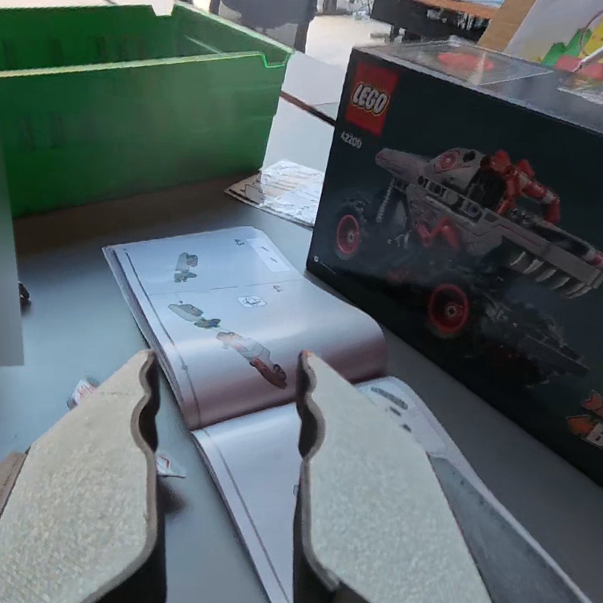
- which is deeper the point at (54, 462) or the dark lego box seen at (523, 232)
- The dark lego box seen at (523, 232) is the farther one.
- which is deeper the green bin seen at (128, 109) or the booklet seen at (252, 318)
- The green bin is the farther one.
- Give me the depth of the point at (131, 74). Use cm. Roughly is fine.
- It's about 37 cm away.
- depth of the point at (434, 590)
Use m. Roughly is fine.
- I'd estimate 0.06 m.
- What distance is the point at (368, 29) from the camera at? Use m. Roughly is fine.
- 5.64 m from the camera.
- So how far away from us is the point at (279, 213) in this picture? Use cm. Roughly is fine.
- That's 45 cm.
